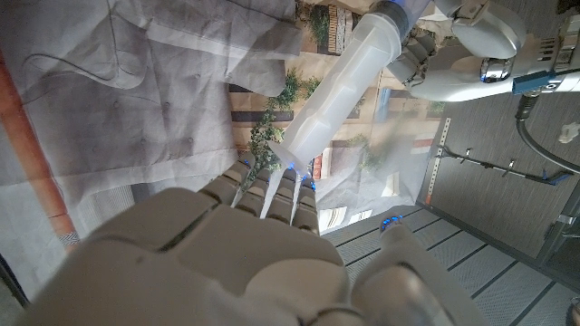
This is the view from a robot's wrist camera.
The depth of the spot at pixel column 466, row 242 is 75.0 inches.
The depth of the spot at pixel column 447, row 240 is 76.3 inches.
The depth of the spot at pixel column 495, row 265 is 66.1 inches.
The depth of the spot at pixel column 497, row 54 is 7.7 inches.
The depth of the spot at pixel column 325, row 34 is 24.2 inches.
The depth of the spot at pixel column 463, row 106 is 74.1 inches.
